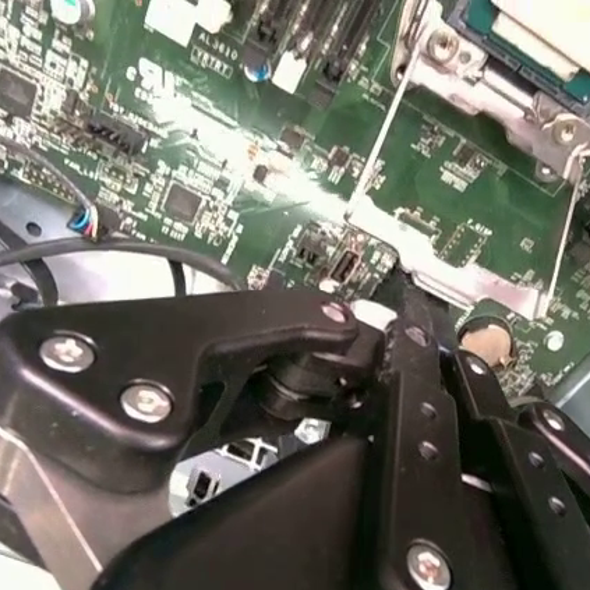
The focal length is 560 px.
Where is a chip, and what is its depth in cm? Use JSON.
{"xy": [16, 91], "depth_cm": 17.1}
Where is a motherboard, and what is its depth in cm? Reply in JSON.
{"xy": [536, 159], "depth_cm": 17.9}
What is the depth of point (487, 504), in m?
0.089
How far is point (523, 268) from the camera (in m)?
0.201
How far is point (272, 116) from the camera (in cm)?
17.4
